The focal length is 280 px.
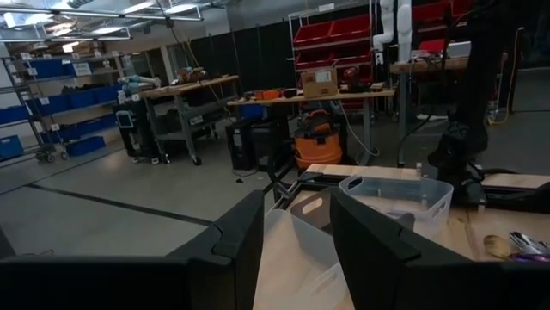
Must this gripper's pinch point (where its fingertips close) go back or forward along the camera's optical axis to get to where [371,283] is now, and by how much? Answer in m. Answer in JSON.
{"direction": "back", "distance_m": 0.037}

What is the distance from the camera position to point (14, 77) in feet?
14.979

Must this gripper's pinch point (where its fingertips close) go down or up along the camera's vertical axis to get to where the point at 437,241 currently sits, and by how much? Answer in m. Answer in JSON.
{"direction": "down", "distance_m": 0.138}

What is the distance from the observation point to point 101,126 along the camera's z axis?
5178 millimetres

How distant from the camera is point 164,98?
3731mm

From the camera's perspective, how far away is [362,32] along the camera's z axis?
3464 mm

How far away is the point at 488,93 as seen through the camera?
0.516m

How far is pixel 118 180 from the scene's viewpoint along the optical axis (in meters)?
3.509

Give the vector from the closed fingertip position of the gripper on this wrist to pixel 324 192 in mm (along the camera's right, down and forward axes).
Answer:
(93, 56, 492)

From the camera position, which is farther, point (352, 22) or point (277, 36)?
point (277, 36)

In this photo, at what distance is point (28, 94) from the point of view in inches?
181.49

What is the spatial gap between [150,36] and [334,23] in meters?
3.872

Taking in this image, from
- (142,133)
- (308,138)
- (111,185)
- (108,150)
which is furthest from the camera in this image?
(108,150)

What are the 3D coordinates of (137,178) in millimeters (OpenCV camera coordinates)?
(-1741, 265, 3471)

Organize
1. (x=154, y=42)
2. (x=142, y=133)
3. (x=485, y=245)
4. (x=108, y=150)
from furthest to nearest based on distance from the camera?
(x=154, y=42)
(x=108, y=150)
(x=142, y=133)
(x=485, y=245)

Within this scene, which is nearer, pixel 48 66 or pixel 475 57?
pixel 475 57

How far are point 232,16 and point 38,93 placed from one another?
362.7cm

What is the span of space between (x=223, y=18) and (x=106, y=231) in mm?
4462

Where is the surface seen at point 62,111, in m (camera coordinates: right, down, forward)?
(-3.703, -0.792, 4.749)

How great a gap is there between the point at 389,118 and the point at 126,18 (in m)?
5.158

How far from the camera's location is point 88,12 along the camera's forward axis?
16.738 ft

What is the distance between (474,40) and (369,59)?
327.5 cm

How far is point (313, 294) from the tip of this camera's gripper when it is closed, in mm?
318

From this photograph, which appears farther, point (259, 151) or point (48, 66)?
point (48, 66)

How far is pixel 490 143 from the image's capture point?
9.614ft

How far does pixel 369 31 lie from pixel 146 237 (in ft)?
10.945

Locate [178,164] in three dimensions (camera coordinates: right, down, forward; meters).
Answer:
(-1.336, 0.089, 3.769)
